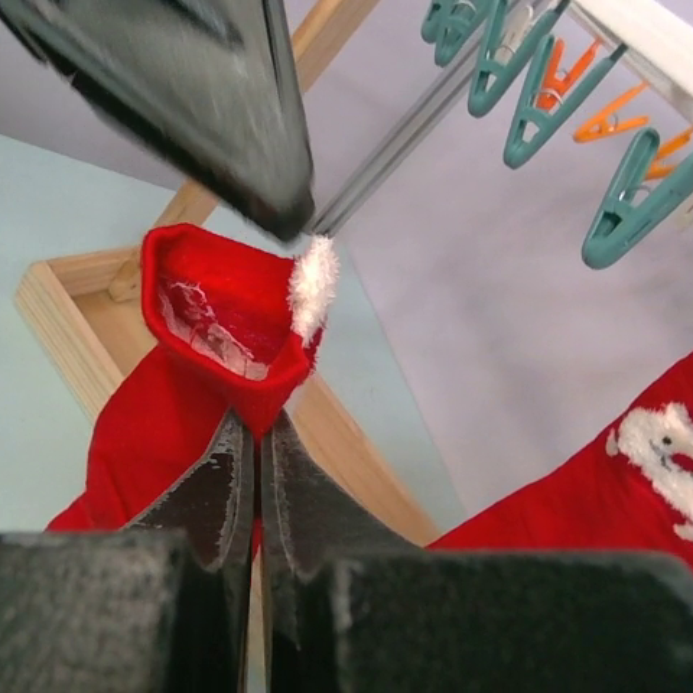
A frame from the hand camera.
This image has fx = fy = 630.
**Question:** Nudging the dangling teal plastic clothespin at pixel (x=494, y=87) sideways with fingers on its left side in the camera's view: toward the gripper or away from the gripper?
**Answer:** Away from the gripper.

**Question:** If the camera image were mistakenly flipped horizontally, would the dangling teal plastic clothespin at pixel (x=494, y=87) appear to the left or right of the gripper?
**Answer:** Left.

